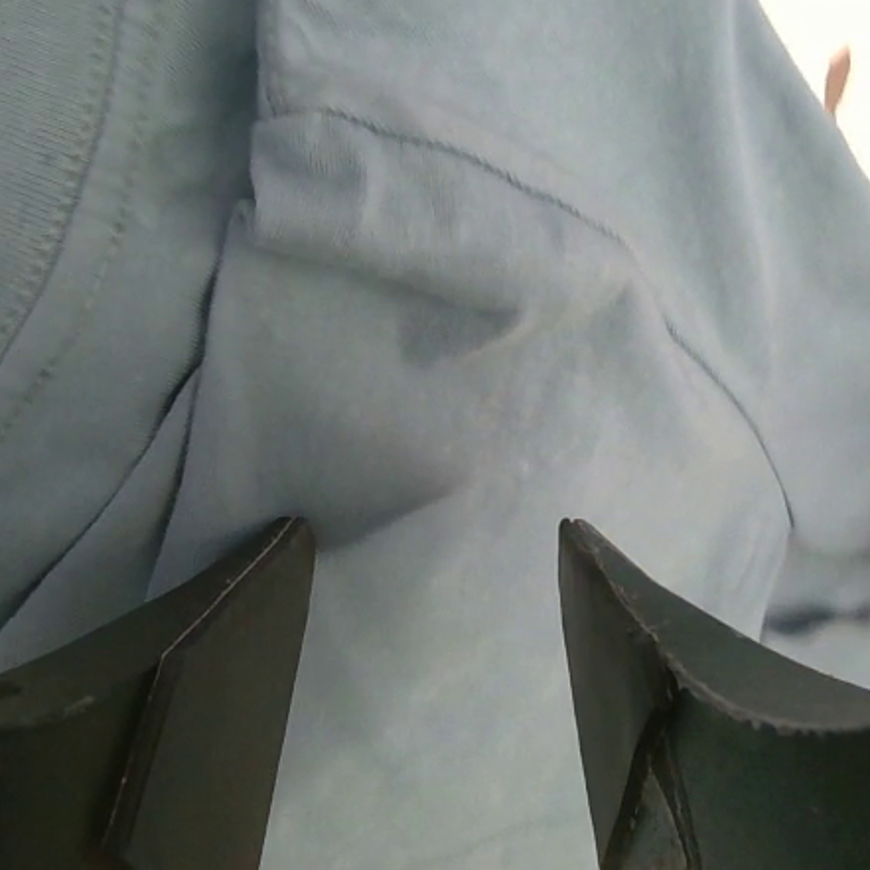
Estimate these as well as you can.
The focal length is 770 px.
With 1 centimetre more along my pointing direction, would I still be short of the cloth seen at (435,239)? Yes
